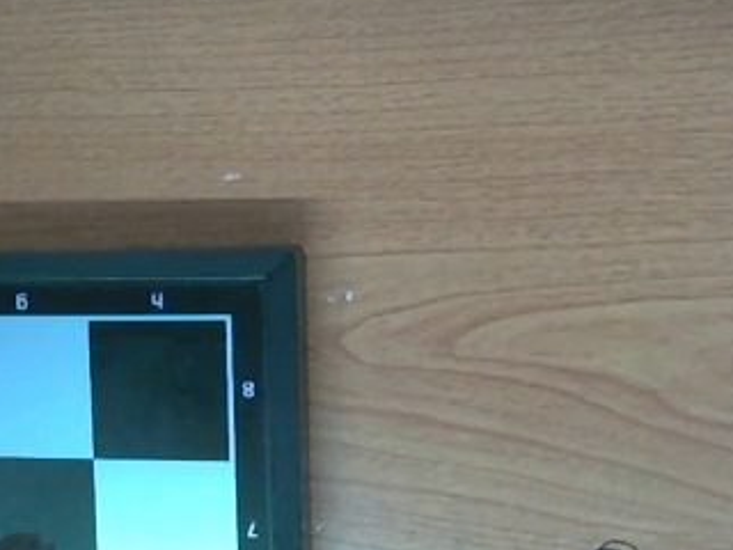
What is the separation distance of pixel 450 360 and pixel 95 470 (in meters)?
0.09

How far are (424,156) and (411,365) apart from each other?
0.05 m

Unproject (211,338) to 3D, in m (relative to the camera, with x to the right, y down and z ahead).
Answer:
(-0.034, 0.014, 0.196)

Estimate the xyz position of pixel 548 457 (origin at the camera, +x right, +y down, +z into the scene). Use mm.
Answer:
(41, 42, 208)

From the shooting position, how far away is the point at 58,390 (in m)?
0.20

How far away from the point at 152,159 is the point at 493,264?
8.3cm

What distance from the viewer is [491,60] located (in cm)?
20.3

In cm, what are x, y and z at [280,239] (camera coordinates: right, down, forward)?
(-2.0, -0.8, 21.0)

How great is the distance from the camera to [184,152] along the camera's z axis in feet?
0.69

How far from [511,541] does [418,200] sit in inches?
3.23

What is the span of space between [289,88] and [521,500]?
109mm

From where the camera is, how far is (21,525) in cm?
20.2

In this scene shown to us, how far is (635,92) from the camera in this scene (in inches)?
7.92

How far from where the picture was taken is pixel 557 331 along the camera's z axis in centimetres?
20.6

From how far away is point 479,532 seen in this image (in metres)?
0.21

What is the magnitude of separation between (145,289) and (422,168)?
0.07 meters

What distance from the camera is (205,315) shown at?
195mm

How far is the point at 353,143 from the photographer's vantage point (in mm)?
207
